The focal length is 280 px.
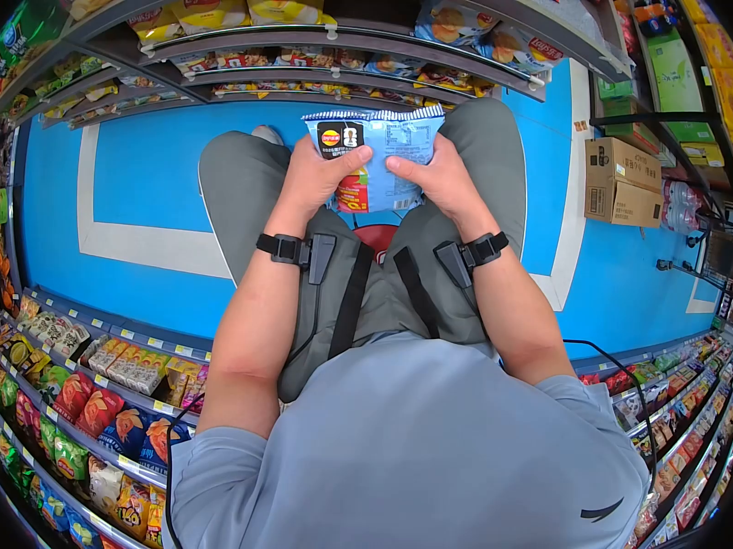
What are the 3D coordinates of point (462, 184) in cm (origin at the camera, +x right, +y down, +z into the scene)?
(12.3, -11.4, 33.1)

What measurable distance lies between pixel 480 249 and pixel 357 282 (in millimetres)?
210

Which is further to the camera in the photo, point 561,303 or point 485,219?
point 561,303

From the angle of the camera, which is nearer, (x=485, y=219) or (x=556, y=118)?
(x=485, y=219)

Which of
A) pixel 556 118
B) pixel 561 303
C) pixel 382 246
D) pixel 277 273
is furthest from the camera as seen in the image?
pixel 561 303

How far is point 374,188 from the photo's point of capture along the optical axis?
1.218 feet

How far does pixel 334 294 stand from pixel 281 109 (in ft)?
2.399

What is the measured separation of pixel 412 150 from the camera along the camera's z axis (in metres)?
0.309

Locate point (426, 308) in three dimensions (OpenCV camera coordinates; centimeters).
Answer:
(9.3, 5.3, 43.2)

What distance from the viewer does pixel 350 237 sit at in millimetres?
515

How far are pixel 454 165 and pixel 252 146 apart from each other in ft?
0.960

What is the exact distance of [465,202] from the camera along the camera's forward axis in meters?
0.337

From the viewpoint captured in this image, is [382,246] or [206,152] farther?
[382,246]

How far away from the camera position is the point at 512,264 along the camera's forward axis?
1.140 ft

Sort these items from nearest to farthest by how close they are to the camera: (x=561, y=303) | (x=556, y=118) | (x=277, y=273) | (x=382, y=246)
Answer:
(x=277, y=273)
(x=382, y=246)
(x=556, y=118)
(x=561, y=303)

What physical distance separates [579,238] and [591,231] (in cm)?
8.7

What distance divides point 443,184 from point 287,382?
0.361 meters

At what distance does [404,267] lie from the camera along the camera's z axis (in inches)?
19.05

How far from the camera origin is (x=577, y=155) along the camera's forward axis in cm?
96.0

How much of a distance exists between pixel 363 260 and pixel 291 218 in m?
0.190

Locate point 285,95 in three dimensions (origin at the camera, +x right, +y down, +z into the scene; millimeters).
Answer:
(-256, -567, 733)

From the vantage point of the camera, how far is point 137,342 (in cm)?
88.4

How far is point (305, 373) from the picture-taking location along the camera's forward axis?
404 mm
